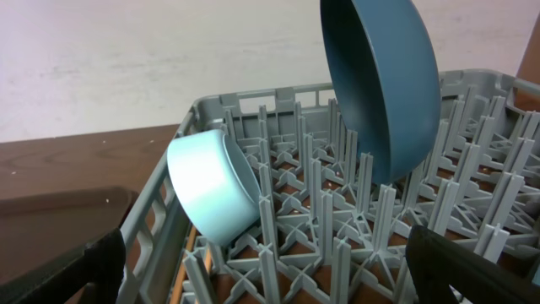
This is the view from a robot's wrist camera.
quick check: the blue plate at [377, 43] left or right of the tool tip
Use a full sentence.

Relative to the gripper, the blue plate is on the right.

how far away is the blue plate from the camera in this shot
Measure in centimetres. Use a full sentence.

Along the camera's viewing axis, the blue plate is 16.9 cm out.

Figure out if the end effector must move up or down in its own image frame to point at the blue plate. Use a full sentence.

To line up on the blue plate, the camera view shows the gripper should go up.

